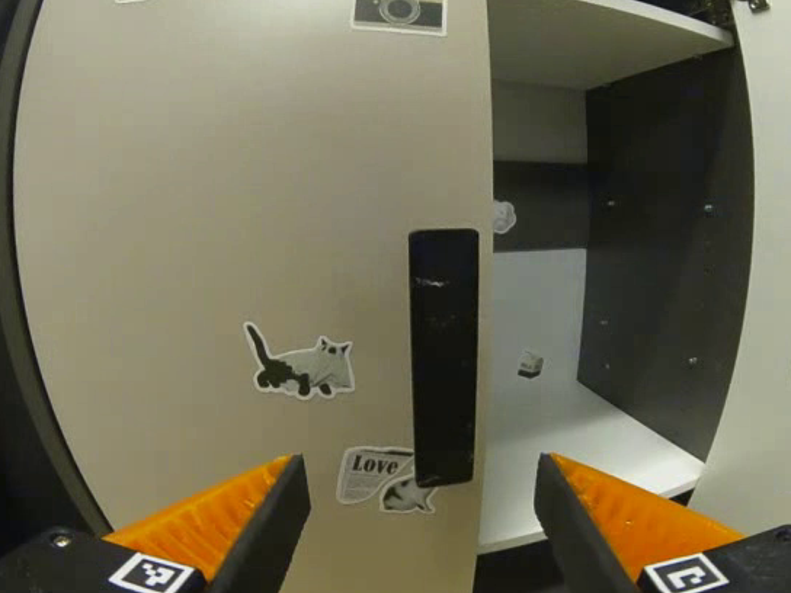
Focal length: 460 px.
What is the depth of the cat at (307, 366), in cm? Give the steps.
True span ≈ 5.0 cm
Endpoints: (253, 357), (352, 375)
Apparent span = √((352 − 253)² + (375 − 357)²) = 101 px
Depth = focal length × true span ÷ apparent span = 460 × 5.0 ÷ 101 = 22.8 cm
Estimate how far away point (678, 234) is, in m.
0.401
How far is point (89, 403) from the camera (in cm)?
19.1
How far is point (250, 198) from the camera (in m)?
0.199
